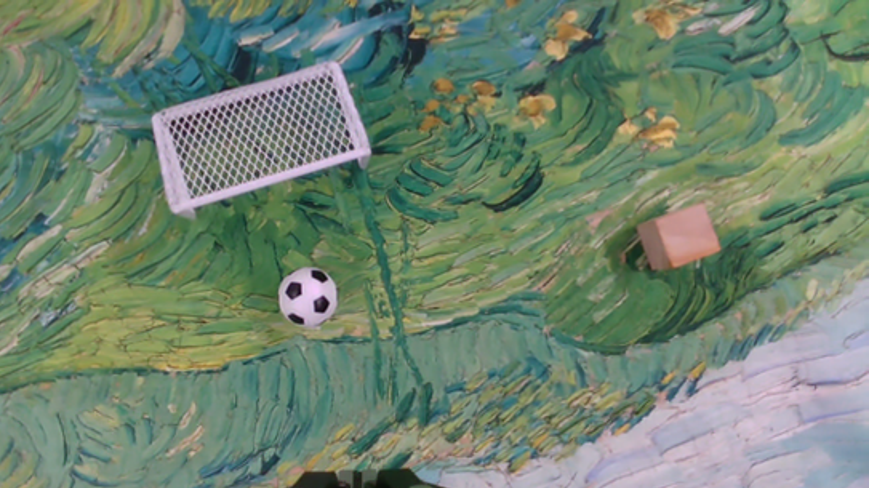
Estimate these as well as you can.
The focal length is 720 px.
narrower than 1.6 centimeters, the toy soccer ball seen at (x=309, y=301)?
No.

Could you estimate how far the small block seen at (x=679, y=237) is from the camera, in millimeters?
Approximately 424 millimeters.

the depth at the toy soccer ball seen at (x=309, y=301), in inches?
Approximately 16.3 inches.

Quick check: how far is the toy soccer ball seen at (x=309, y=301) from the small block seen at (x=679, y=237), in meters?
Approximately 0.219 meters.

